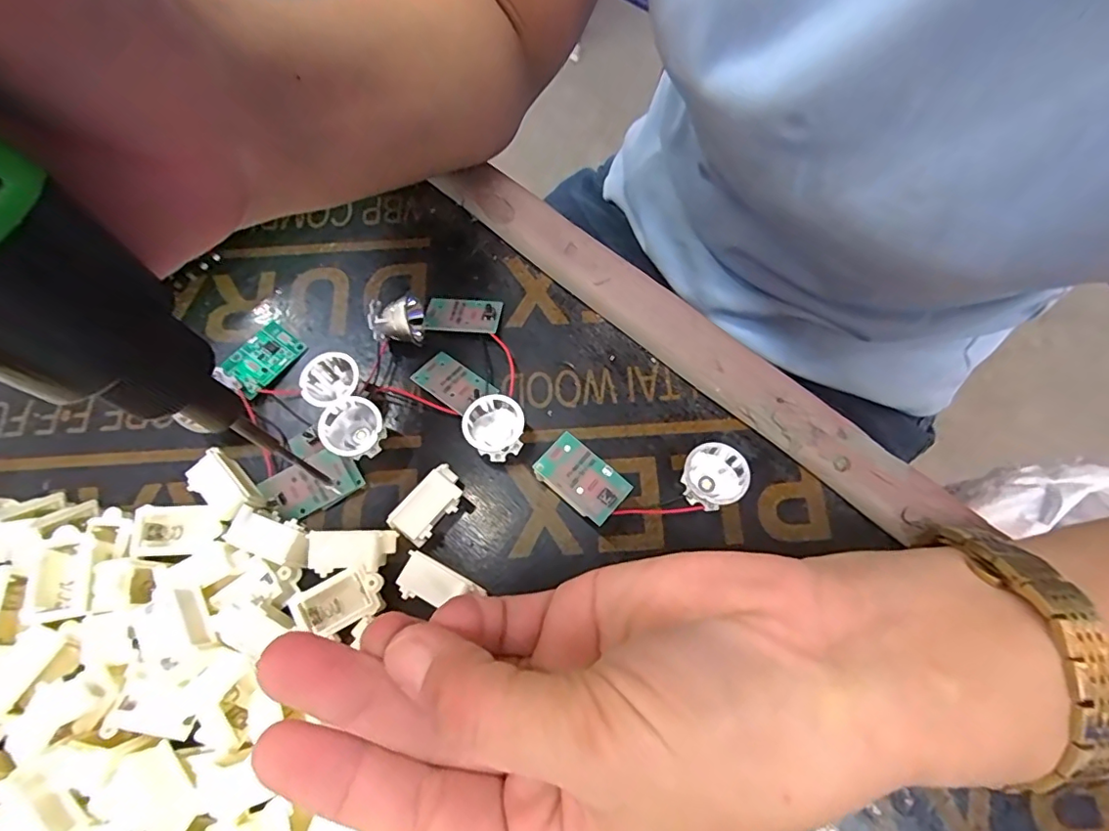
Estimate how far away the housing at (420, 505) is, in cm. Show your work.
Edge pixels: (457, 476), (401, 534)
Real span ≈ 3.0 cm
Span in the image = √((457 − 401)² + (534 − 476)²) = 81 px
Focal length ≈ 540 px
Depth = focal length × real span / span in the image = 540 × 3.0 / 81 = 20.0 cm
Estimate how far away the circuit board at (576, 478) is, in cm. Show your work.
Edge pixels: (547, 449), (617, 509)
Real span ≈ 3.3 cm
Span in the image = √((617 − 547)² + (509 − 449)²) = 92 px
Depth = focal length × real span / span in the image = 540 × 3.3 / 92 = 19.4 cm
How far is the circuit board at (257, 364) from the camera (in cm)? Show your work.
Edge pixels: (222, 381), (282, 324)
Real span ≈ 3.5 cm
Span in the image = √((282 − 222)² + (381 − 324)²) = 83 px
Depth = focal length × real span / span in the image = 540 × 3.5 / 83 = 22.8 cm
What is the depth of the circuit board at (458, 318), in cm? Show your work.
Edge pixels: (425, 313), (500, 318)
Real span ≈ 3.3 cm
Span in the image = √((500 − 425)² + (318 − 313)²) = 75 px
Depth = focal length × real span / span in the image = 540 × 3.3 / 75 = 23.8 cm
